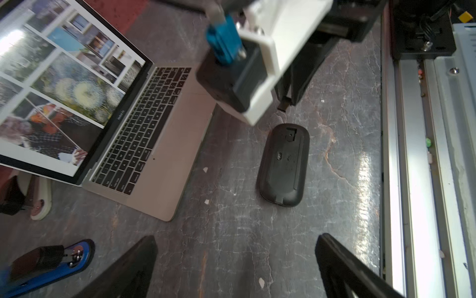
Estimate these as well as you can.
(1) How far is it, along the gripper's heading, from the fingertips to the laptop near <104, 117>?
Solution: 27.4 centimeters ahead.
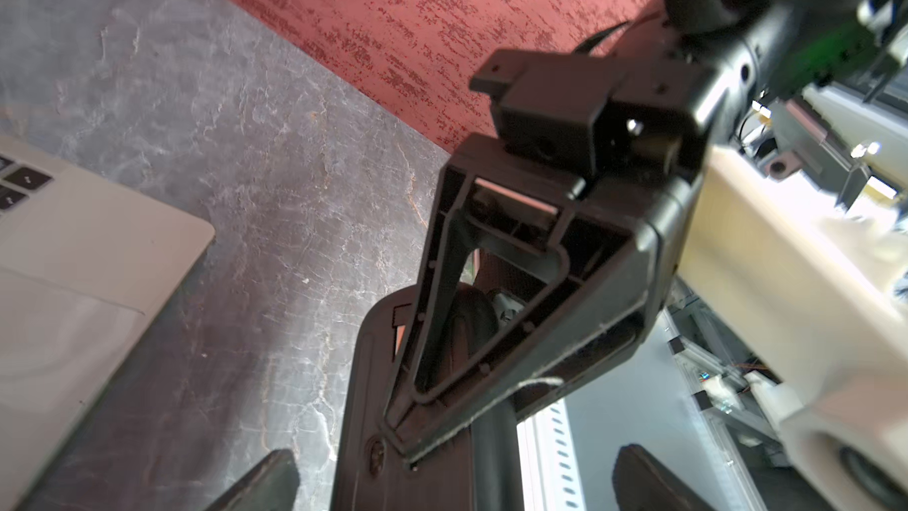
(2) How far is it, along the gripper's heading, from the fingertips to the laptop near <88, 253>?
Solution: 13.6 centimeters ahead.
